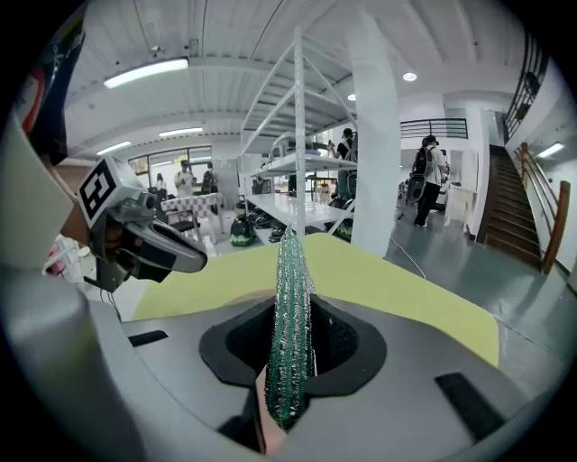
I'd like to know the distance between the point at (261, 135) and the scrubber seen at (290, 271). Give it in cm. 169.5
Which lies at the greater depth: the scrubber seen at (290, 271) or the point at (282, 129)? point at (282, 129)
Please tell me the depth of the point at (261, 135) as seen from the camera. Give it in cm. 133.8
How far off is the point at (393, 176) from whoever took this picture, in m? 0.768
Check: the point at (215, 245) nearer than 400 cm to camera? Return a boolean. True
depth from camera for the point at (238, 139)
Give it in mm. 4172
